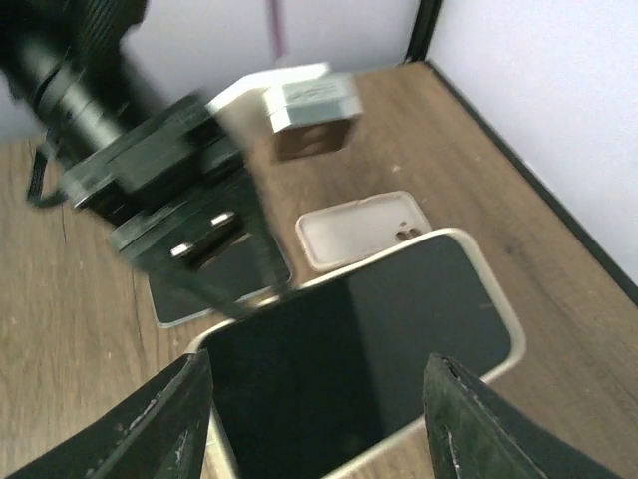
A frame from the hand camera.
The left/right gap between the gripper fingers and the phone located at (317, 376) measures 0.2cm left.
Along the gripper's pointing direction, the phone located at (317, 376) lies ahead of the fingertips by 5.3cm.
